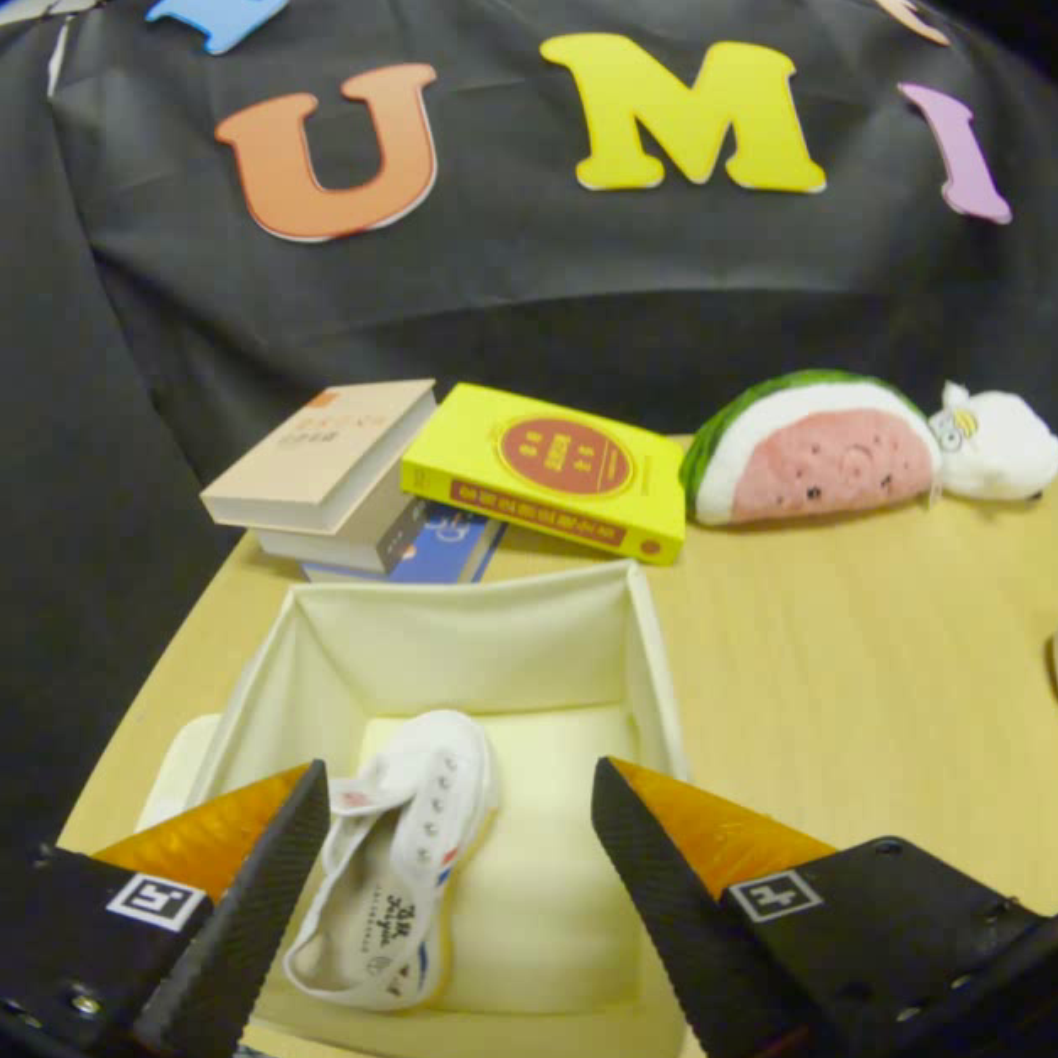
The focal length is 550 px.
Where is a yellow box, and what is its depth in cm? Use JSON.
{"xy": [513, 458], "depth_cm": 50.1}
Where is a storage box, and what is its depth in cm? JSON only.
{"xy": [529, 652], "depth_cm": 31.3}
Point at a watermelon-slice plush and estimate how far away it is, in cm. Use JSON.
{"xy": [820, 444], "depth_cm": 42.7}
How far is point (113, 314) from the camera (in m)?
0.675
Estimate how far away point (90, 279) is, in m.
0.608
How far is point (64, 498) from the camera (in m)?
0.650
